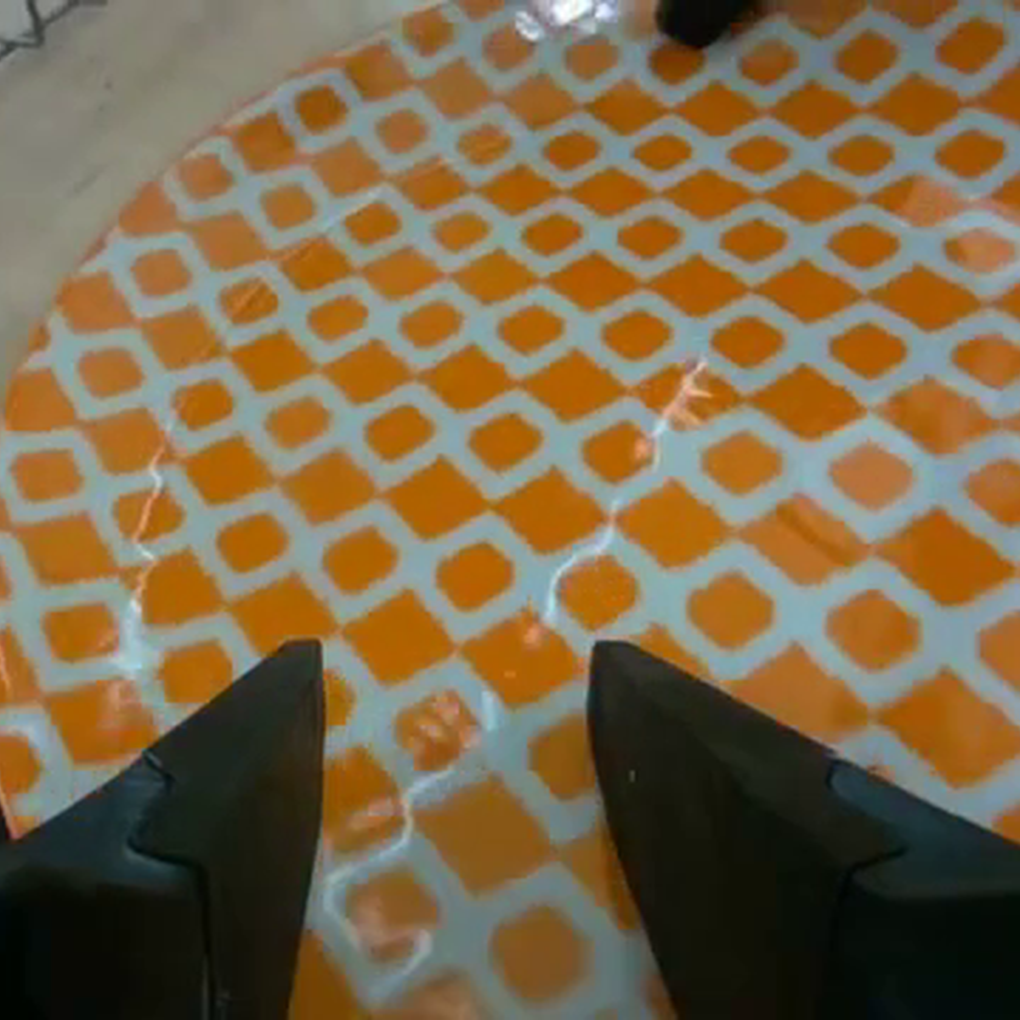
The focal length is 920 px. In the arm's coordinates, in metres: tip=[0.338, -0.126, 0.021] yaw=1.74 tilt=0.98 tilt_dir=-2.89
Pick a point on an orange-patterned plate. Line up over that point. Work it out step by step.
Orange-patterned plate: at (729, 355)
Where the gripper would land: (468, 737)
Error right in the image ≈ 0.047 m
Error up in the image ≈ 0.060 m
Image right, in the arm's axes = (cos(yaw), sin(yaw)) = (cos(1.74), sin(1.74)) = (-0.168, 0.986)
Image up, in the arm's axes = (-sin(yaw), cos(yaw)) = (-0.986, -0.168)
Move = error right * image right + error up * image up = 0.047 * (-0.168, 0.986) + 0.060 * (-0.986, -0.168) = (-0.067, 0.036) m
Target = tip + move = (0.338, -0.126) + (-0.067, 0.036) = (0.271, -0.090) m
Distance to move = sqrt((-0.067)^2 + 0.036^2) = 0.076 m
Already lined up (within 0.02 m)? 0.076 >= 0.02, so no
